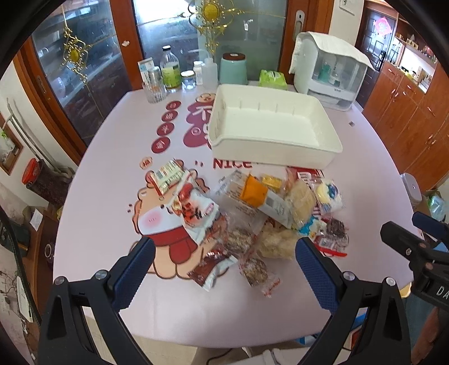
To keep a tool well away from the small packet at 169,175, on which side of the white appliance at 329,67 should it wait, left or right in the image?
Right.
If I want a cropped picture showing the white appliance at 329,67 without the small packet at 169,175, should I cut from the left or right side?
Left.
